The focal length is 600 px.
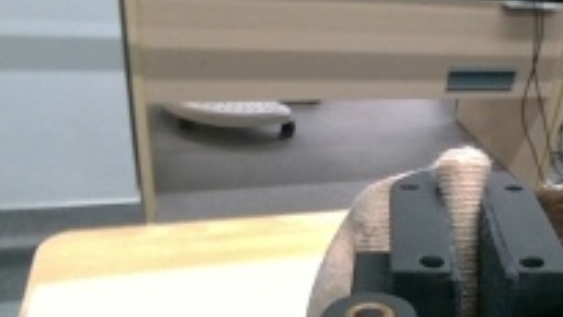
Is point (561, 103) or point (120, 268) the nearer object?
point (120, 268)

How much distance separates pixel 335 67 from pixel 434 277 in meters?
1.489

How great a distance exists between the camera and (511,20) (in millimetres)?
1542

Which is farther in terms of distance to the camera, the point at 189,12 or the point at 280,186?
the point at 280,186

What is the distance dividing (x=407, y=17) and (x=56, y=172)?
922mm

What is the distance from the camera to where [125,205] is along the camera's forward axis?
1601mm

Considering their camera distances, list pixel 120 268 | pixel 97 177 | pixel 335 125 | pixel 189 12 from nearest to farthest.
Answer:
pixel 120 268 → pixel 189 12 → pixel 97 177 → pixel 335 125

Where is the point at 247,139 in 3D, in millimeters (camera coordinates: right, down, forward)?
(-106, -64, 2092)

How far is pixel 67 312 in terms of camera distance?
0.420 meters

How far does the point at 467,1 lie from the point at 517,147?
60.9cm

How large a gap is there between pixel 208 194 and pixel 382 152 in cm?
62.1

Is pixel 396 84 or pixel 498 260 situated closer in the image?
pixel 498 260

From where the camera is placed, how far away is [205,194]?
1.753m

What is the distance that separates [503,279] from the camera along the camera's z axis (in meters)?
0.075

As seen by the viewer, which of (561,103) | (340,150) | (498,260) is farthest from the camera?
(340,150)

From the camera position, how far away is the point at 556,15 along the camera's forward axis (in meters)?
1.553

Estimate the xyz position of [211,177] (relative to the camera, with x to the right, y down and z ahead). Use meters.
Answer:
(-0.198, 0.059, 1.840)

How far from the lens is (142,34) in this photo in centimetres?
142.7

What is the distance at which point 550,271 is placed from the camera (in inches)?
2.80

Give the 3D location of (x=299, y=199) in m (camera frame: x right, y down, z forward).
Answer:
(0.057, 0.120, 1.744)

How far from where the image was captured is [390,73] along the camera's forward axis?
1.572 metres

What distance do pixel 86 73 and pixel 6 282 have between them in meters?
0.489

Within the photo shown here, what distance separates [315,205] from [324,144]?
40.2 centimetres
